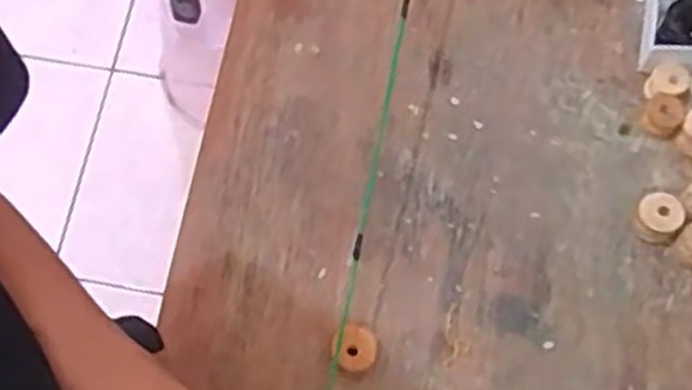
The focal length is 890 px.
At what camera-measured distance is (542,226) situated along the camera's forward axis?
715 mm

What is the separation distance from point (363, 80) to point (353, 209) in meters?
0.120

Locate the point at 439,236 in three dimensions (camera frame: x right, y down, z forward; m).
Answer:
(0.073, 0.032, 0.701)

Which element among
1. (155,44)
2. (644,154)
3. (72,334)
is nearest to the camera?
(72,334)

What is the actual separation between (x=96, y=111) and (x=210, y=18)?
0.336 meters

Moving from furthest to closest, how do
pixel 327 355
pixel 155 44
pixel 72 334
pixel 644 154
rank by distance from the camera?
pixel 155 44 → pixel 644 154 → pixel 327 355 → pixel 72 334

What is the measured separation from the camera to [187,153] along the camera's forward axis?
5.140ft

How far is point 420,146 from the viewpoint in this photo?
2.409 ft

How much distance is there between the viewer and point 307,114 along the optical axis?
74.1 centimetres

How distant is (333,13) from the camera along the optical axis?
783 millimetres

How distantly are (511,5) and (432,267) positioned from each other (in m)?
0.253

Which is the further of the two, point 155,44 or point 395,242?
point 155,44

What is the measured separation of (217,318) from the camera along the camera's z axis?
0.654 meters

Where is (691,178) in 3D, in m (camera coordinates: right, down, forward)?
(0.268, -0.012, 0.716)

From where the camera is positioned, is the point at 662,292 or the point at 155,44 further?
the point at 155,44

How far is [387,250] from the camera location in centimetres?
69.6

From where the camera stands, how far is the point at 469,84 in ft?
2.485

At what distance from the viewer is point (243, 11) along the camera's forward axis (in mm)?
779

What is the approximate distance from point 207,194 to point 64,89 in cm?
95.0

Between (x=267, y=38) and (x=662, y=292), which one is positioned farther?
(x=267, y=38)

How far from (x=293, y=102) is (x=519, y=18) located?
209mm

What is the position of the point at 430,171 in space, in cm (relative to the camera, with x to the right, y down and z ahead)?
(6.7, -1.9, 72.5)

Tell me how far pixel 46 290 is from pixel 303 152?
31.4 centimetres
